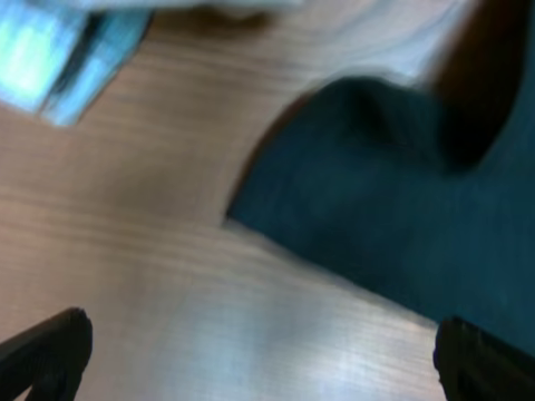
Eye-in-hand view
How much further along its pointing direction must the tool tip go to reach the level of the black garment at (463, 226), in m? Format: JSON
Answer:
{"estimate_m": 0.078}
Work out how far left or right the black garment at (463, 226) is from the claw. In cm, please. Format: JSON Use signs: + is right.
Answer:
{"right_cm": 9.5}
